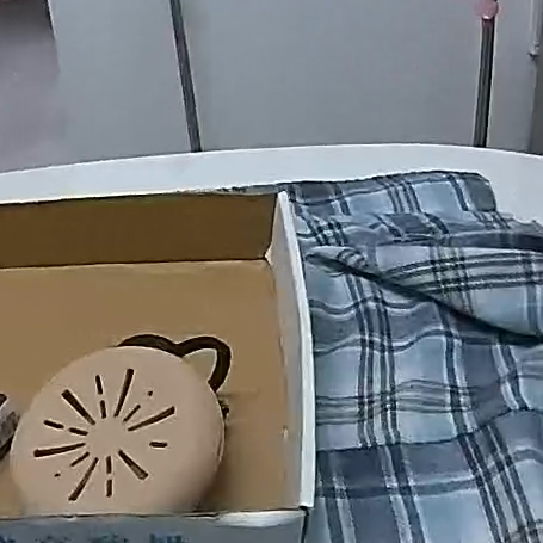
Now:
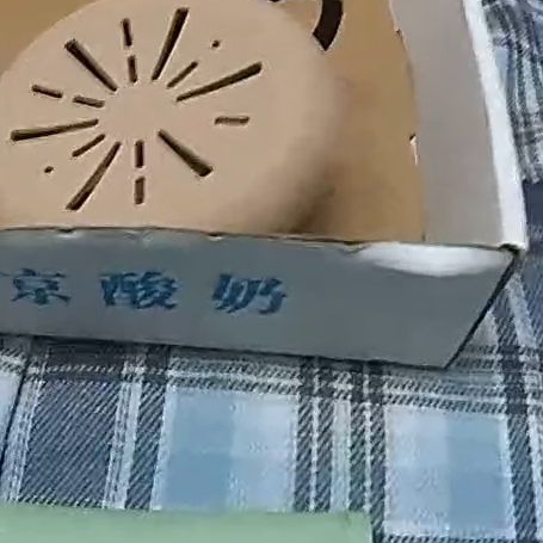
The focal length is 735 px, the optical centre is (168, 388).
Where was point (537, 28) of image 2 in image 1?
[391, 320]
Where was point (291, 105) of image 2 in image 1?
[191, 432]
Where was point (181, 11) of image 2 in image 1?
[130, 370]
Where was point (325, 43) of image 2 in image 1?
[215, 386]
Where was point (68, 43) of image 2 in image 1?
[64, 391]
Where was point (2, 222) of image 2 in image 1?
[32, 509]
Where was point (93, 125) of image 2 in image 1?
[82, 446]
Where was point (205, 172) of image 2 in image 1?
[144, 476]
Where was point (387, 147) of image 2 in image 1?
[267, 438]
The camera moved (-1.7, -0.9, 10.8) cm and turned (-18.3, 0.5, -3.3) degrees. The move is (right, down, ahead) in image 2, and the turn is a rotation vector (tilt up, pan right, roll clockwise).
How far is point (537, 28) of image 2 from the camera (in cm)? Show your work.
Same point in image 1: (391, 320)
Lens distortion: too large to triangulate
Depth by eye ≈ 19.5 cm
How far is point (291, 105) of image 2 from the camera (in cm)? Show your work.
Same point in image 1: (191, 432)
Lens distortion: too large to triangulate
Depth by eye ≈ 13.0 cm
